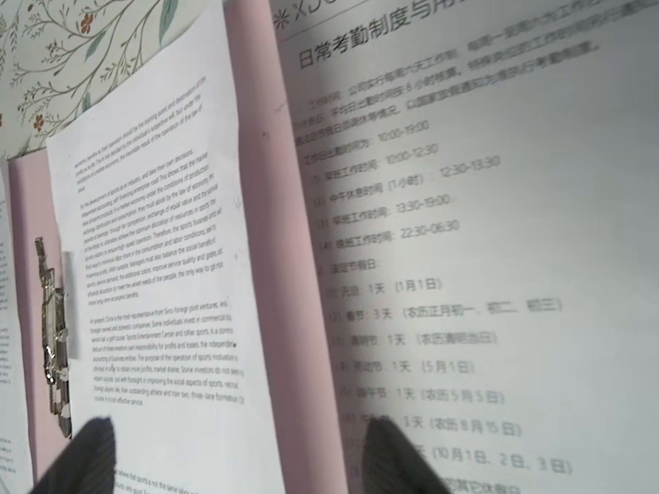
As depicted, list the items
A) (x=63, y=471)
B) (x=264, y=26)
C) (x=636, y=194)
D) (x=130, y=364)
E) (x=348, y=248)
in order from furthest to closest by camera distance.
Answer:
(x=130, y=364), (x=348, y=248), (x=264, y=26), (x=636, y=194), (x=63, y=471)

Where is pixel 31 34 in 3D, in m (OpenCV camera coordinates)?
(-0.255, -0.170, 0.339)

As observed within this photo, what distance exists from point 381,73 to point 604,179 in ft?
0.292

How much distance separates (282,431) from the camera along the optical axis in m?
0.190

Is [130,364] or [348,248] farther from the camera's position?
[130,364]

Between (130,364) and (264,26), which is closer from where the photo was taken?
(264,26)

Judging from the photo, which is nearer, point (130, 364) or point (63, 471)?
point (63, 471)

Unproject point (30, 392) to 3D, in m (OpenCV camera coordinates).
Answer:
(-0.229, 0.105, 0.333)

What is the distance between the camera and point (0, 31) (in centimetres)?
36.6

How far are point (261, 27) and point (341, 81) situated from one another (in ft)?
0.145

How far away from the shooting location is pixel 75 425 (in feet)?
0.985

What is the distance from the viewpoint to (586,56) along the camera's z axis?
6.74 inches

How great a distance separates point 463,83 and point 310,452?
0.146m

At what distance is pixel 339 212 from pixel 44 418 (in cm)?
27.0

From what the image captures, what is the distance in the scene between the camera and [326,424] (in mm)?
187

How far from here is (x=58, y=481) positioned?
72 mm

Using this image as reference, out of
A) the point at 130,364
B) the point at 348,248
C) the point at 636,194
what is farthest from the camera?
the point at 130,364

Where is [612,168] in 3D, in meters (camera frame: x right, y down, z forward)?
(0.090, -0.026, 0.170)

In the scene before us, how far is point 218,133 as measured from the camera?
8.07 inches

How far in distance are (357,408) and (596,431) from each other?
8.2cm

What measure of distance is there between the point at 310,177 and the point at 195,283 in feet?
0.252

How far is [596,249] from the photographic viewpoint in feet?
0.567

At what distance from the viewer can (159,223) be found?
24.4 cm
